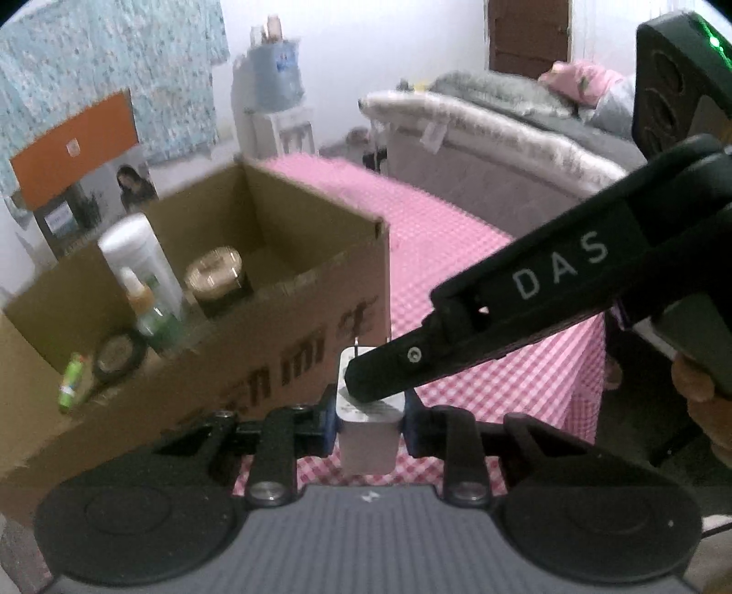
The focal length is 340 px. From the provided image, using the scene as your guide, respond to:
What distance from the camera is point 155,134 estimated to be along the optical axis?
134.3cm

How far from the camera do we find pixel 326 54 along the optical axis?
64.06 inches

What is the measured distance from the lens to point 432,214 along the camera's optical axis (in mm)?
385

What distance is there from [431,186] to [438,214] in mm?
423

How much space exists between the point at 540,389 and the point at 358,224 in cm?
16.6

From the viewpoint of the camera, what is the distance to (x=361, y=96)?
1.95 meters

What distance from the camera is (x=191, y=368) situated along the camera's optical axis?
138mm

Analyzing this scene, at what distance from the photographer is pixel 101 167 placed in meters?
0.79

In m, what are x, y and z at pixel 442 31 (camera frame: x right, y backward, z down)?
(0.565, -1.937, -2.165)

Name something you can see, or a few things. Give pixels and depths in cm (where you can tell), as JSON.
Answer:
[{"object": "water dispenser", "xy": [275, 92]}, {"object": "dropper bottle", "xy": [147, 306], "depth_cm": 21.9}, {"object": "pink checked tablecloth", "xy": [427, 262], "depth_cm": 32.2}, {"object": "open cardboard box", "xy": [293, 293], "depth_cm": 15.9}, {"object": "bed", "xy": [503, 137], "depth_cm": 51.9}, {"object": "white bottle", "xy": [137, 261], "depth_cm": 23.8}]

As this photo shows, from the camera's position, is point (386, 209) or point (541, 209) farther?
point (541, 209)

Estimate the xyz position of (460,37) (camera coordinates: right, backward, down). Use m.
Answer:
(0.737, -2.047, -2.235)

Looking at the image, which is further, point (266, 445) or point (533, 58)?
point (533, 58)

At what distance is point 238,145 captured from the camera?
66.70 inches

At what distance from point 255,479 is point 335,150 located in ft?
7.15

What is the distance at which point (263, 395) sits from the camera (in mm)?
179

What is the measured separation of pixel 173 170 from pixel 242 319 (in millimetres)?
1873

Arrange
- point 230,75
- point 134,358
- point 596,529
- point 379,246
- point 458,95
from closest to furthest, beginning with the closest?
point 596,529 < point 379,246 < point 134,358 < point 458,95 < point 230,75
